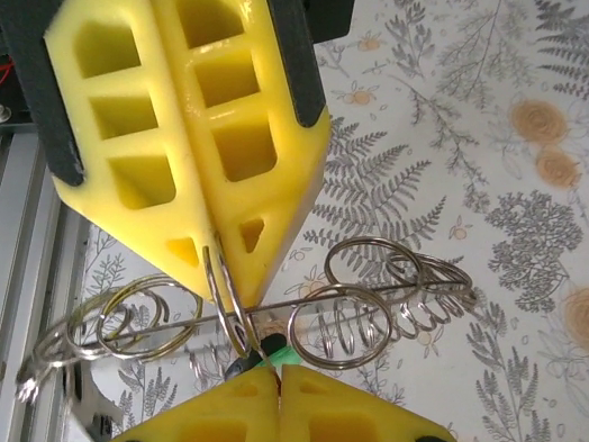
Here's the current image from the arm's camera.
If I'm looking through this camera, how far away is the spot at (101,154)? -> 0.076m
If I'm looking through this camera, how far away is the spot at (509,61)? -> 0.356m
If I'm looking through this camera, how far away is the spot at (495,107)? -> 0.335m
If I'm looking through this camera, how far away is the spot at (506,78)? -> 0.348m
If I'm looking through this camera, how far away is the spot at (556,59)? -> 0.358m
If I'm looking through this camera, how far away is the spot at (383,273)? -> 0.273m
